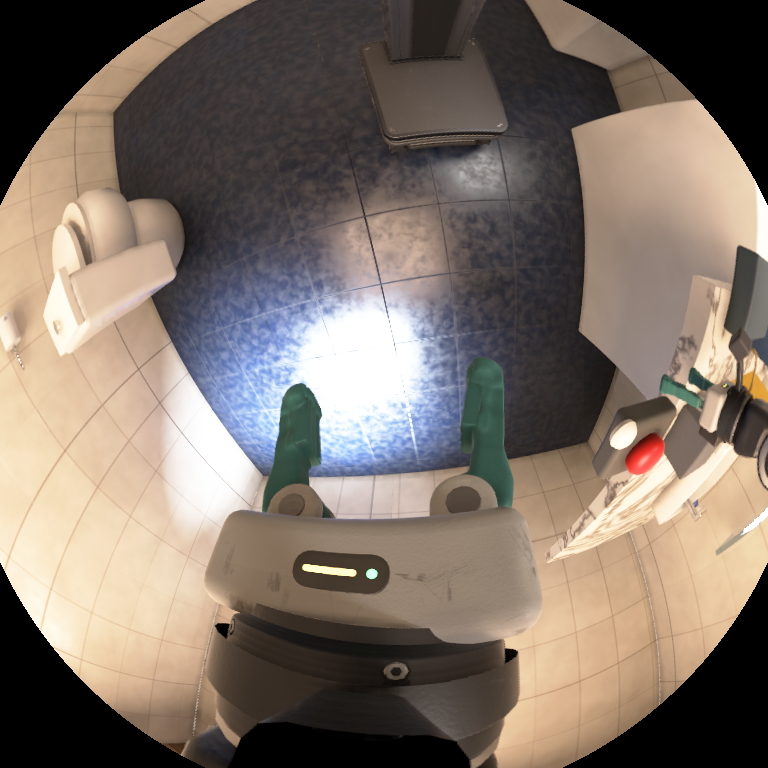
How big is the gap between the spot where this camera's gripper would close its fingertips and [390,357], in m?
1.134

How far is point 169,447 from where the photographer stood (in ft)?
3.757

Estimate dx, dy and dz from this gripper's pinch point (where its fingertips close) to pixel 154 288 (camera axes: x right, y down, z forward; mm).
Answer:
(-797, -333, 462)

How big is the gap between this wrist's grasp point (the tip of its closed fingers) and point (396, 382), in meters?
1.214

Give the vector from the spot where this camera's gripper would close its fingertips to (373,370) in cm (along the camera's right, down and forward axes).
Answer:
(-5.6, -7.1, 117.7)

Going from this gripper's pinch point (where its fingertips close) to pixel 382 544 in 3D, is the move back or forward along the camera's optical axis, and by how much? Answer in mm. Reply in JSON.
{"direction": "back", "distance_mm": 82}

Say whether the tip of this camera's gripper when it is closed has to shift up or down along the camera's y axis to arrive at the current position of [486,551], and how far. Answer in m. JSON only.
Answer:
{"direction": "down", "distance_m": 0.027}

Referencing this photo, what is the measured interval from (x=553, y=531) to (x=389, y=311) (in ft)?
5.250

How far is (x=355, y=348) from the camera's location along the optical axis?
1.231 m

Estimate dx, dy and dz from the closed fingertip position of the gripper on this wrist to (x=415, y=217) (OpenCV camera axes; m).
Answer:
(0.122, -0.660, 0.733)

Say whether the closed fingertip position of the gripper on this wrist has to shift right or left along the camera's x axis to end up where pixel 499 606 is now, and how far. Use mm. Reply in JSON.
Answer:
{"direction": "right", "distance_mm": 16}

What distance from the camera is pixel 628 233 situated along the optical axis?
498mm

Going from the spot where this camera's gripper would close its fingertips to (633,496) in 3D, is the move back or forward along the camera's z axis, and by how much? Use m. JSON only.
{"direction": "forward", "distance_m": 0.273}

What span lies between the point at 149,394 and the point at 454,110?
75.82 inches

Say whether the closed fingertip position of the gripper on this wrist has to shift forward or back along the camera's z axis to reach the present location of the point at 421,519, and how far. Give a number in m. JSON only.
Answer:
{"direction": "back", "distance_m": 0.078}

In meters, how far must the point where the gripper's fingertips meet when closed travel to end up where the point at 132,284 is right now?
0.918

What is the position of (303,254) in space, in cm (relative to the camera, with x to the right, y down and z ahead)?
(-34.7, -55.8, 96.6)

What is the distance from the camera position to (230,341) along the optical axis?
1.240 meters

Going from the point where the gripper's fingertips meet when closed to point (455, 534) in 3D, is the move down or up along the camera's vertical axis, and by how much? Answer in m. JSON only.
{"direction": "down", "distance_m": 0.025}

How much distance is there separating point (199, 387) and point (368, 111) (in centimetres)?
186.4
